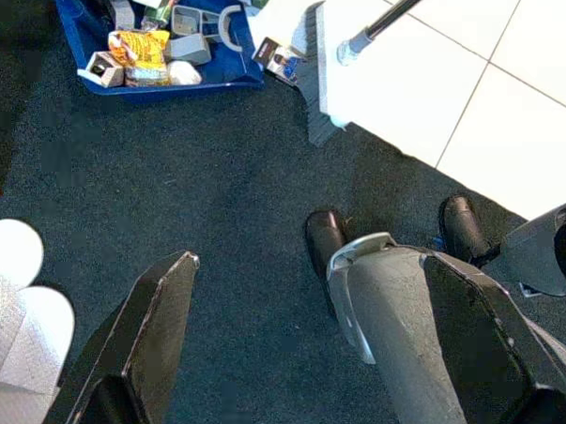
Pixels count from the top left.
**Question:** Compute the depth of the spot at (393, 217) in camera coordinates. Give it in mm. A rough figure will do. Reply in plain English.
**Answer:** 676 millimetres or so.

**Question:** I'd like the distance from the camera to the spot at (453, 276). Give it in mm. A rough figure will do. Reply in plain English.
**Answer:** I'd say 91 millimetres.

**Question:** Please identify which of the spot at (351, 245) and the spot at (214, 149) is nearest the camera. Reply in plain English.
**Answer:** The spot at (351, 245) is the nearer one.

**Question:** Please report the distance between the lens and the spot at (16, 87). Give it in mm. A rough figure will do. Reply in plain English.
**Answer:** 623 millimetres, roughly.

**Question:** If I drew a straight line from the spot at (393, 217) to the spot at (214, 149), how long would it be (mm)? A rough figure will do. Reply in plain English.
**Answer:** Roughly 334 millimetres.

